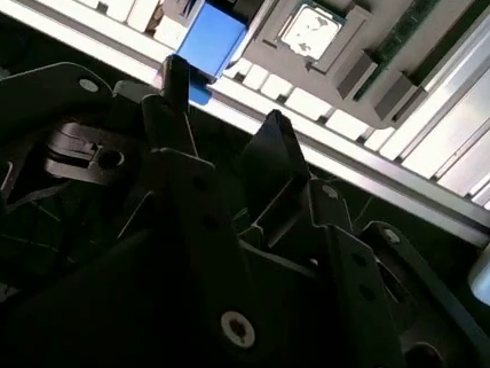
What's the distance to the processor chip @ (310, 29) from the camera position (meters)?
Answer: 0.322
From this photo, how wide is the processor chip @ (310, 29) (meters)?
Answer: 0.034
